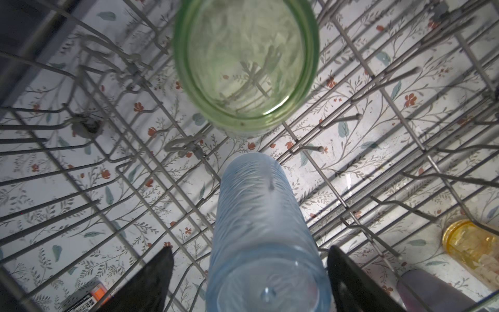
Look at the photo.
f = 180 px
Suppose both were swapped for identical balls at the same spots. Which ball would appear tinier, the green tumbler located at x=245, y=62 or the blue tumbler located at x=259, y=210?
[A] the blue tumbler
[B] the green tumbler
[A] the blue tumbler
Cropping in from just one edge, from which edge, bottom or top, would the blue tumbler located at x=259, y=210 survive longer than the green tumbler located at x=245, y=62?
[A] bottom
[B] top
[B] top
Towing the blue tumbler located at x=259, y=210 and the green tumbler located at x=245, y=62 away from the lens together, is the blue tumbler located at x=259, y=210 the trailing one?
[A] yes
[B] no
[B] no
